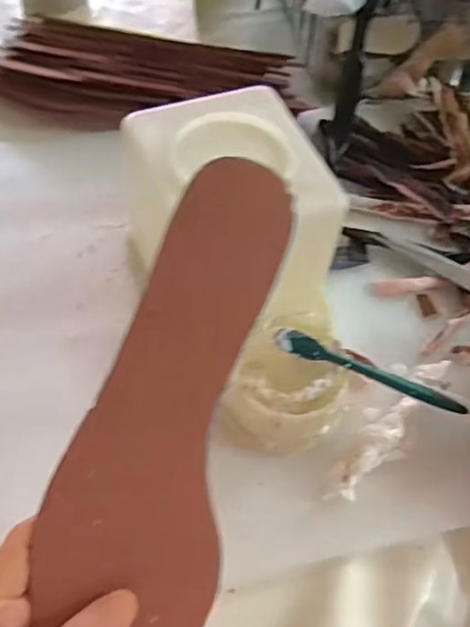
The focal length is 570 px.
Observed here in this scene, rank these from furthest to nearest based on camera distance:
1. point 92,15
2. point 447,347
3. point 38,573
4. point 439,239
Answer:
point 92,15
point 439,239
point 447,347
point 38,573

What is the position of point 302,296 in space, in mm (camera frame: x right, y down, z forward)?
(38, -9, 325)

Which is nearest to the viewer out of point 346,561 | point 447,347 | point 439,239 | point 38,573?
point 38,573

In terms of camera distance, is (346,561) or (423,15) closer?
(346,561)

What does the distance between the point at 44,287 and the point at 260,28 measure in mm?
369

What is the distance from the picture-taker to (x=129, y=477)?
241 mm

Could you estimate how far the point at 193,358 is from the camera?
9.70 inches

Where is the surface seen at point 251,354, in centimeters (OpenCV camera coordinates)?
(1.0, 2.6, 34.5)

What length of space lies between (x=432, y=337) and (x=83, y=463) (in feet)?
0.856

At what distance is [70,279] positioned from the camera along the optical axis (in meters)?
0.400

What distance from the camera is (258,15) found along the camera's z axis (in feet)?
1.935

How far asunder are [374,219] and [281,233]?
20.8cm

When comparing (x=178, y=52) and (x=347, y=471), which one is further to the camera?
(x=178, y=52)

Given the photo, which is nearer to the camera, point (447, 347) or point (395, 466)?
point (395, 466)

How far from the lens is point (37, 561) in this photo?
238 millimetres

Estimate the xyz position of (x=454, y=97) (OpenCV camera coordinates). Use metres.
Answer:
(0.188, -0.185, 0.507)

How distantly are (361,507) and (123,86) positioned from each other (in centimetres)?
37.9

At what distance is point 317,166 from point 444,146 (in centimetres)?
20.9

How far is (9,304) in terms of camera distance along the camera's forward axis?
0.381m

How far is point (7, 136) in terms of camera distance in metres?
0.474

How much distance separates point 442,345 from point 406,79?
25.4 centimetres

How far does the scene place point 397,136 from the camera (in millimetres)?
502

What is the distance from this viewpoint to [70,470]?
0.242 metres
